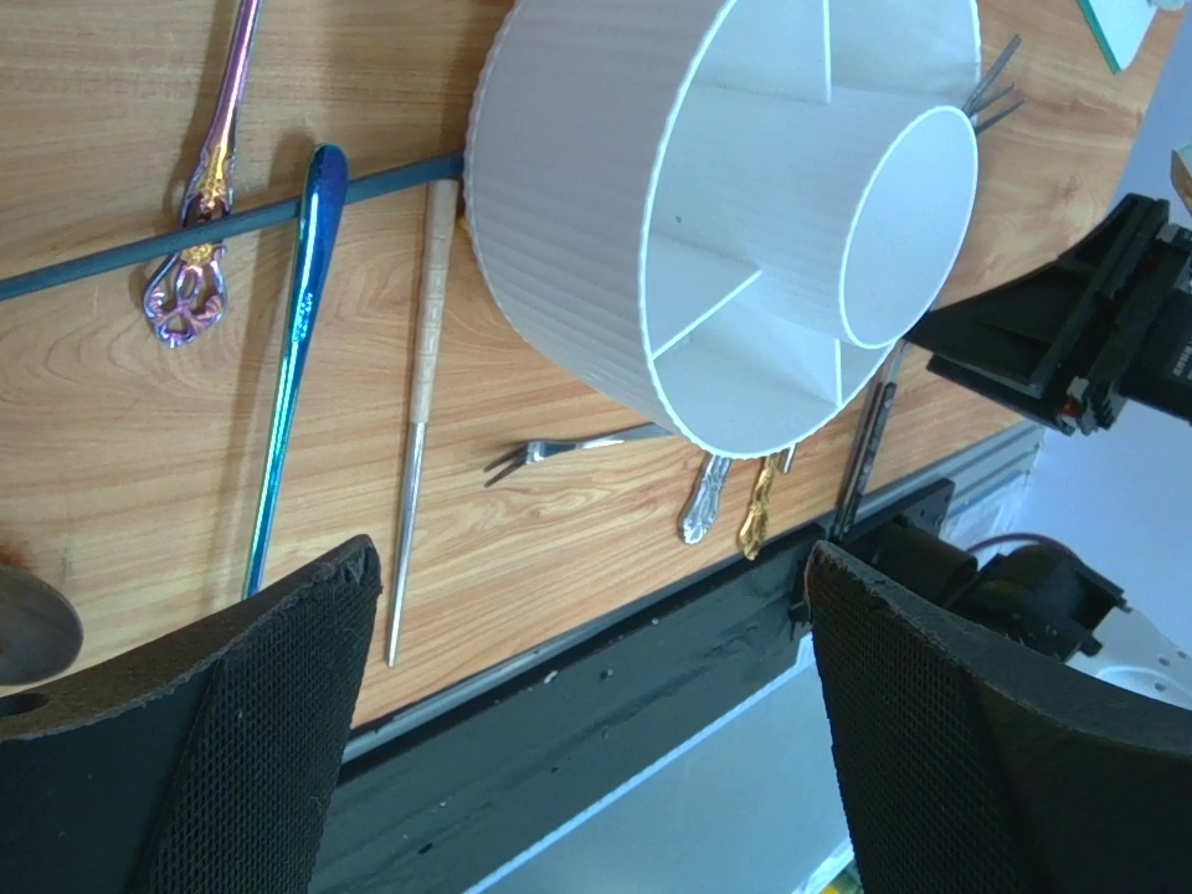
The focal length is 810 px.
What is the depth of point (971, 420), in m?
0.638
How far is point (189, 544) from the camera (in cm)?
24.0
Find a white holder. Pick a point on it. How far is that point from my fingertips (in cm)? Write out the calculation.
Where the fingertips would meet: pixel (589, 558), depth ≈ 14.9 cm
White holder: pixel (573, 224), depth ≈ 19.8 cm
Ahead = object depth - fingertip depth = 19.8 - 14.9 = 4.9 cm
Right of the fingertips ≈ -0.4 cm
Down from the fingertips ≈ -7.6 cm
Distance = √(ahead² + right² + down²) = √(4.9² + (-0.4)² + (-7.6)²) = 9.1 cm
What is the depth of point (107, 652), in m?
0.237
